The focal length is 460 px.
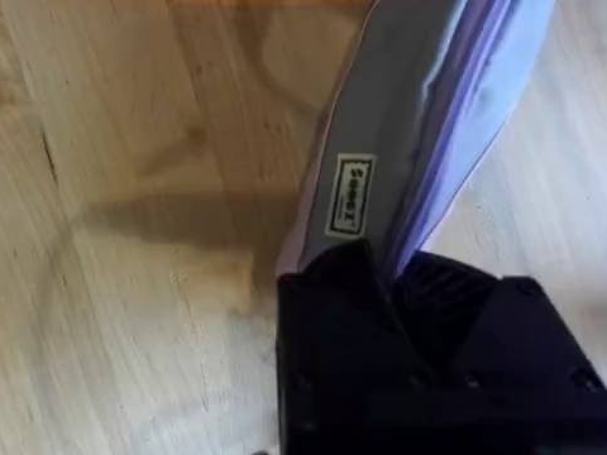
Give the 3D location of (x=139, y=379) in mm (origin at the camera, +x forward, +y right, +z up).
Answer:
(257, -94, -87)

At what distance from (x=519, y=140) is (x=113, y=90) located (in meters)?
0.241

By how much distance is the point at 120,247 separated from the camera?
258 mm

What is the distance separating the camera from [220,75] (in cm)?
26.8

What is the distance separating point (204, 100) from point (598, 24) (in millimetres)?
240

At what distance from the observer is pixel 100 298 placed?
0.256 meters

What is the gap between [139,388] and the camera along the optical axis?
0.256 meters

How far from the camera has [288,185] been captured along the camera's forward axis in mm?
270

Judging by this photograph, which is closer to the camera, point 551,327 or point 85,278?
point 551,327

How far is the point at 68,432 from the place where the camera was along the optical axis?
9.90 inches

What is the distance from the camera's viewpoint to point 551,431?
8.8 centimetres

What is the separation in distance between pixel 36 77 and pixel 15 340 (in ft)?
0.500

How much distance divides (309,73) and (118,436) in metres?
0.237

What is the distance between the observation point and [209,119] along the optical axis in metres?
0.267

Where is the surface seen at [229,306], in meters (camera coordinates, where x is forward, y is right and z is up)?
(0.263, -0.043, -0.046)

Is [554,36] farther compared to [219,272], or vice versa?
[554,36]

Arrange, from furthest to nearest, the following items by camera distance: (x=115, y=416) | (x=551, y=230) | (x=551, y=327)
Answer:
(x=551, y=230), (x=115, y=416), (x=551, y=327)
